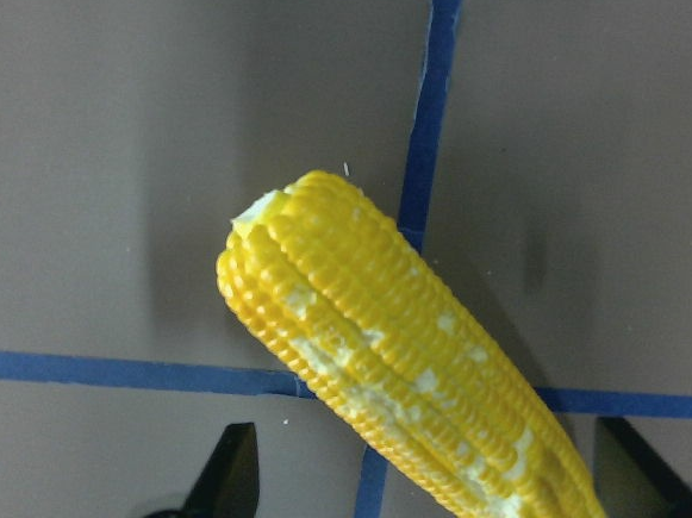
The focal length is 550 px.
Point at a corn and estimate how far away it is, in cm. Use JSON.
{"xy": [318, 273], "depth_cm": 13.6}
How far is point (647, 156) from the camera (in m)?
0.197
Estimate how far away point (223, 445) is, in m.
0.131
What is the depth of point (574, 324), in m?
0.207
